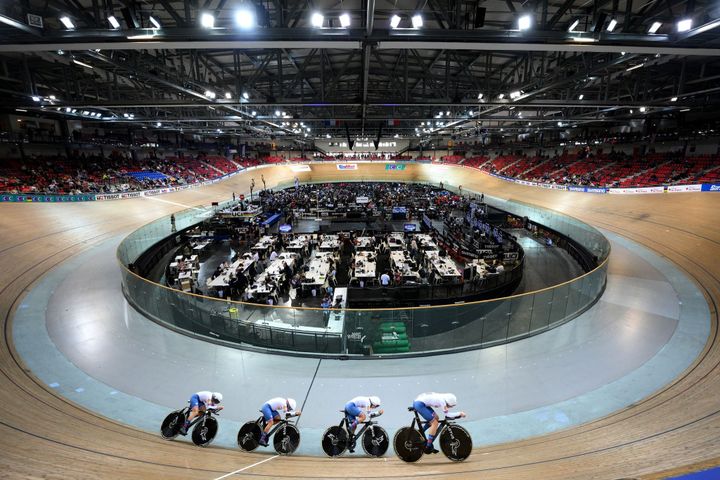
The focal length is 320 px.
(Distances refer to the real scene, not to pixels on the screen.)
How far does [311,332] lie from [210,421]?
2.52 m

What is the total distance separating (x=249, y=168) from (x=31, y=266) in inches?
1372

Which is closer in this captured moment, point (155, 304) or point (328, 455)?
point (328, 455)

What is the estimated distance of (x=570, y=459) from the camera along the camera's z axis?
4.02 meters

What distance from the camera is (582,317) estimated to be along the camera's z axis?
820 centimetres

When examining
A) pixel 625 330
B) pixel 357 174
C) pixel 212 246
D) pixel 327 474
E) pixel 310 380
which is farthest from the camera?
pixel 357 174

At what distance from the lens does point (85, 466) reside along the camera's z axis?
12.8 ft

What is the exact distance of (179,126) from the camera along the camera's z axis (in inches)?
1164

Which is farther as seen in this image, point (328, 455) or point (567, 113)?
point (567, 113)

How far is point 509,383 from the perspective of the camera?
19.2ft

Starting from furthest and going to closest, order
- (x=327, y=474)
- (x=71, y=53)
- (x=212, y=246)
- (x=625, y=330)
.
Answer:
1. (x=212, y=246)
2. (x=71, y=53)
3. (x=625, y=330)
4. (x=327, y=474)

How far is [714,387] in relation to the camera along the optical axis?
209 inches

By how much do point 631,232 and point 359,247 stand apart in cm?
1356

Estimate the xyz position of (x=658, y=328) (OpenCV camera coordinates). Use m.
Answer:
(7.05, 2.09, 7.49)

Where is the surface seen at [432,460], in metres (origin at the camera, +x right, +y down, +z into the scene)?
(0.95, 2.90, 4.16)

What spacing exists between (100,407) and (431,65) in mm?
16834

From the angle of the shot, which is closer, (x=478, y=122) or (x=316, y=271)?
(x=316, y=271)

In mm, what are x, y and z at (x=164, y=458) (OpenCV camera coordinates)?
(-2560, 2861, 4152)

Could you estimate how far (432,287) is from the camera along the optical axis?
11.1 meters

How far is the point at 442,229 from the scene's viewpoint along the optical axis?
2262 cm

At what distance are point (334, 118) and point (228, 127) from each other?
60.7 feet

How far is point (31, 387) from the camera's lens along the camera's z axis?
5.54 m

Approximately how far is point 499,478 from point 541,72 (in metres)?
13.0
